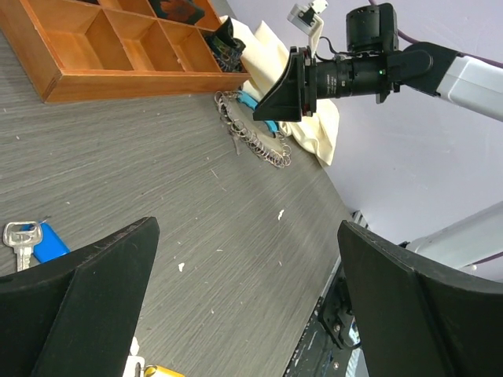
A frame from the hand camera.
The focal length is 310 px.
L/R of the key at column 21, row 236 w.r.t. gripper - left
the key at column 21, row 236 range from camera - 9.4 inches
